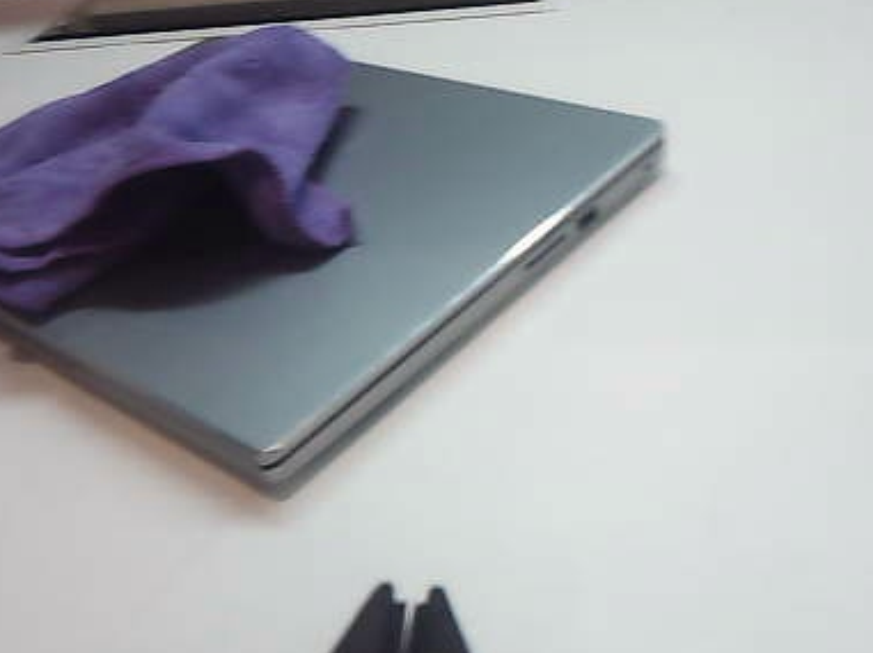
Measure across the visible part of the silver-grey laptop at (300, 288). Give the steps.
Physical size ≈ 22.8 cm
Endpoints: (119, 405), (582, 108)
Size in the image = √((582 - 119)² + (405 - 108)²) = 550 px
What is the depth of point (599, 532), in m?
0.285
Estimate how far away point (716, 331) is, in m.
0.352
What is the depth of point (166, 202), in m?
0.408
